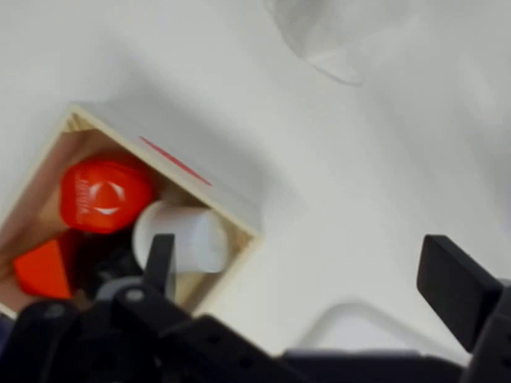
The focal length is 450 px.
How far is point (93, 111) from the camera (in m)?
0.26
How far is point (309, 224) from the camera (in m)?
0.32
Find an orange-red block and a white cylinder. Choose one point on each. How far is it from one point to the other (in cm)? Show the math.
Orange-red block: pixel (42, 269), depth ~ 29.1 cm
White cylinder: pixel (198, 238), depth ~ 25.5 cm
Gap across the image ~ 10.4 cm
Depth gap = 29.1 - 25.5 = 3.6 cm
Straight-line distance = sqrt(gap across the image**2 + depth gap**2) = sqrt(10.4**2 + 3.6**2) = 11.0 cm
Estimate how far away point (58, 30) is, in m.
0.30
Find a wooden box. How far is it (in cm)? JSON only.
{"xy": [179, 147], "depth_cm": 31.3}
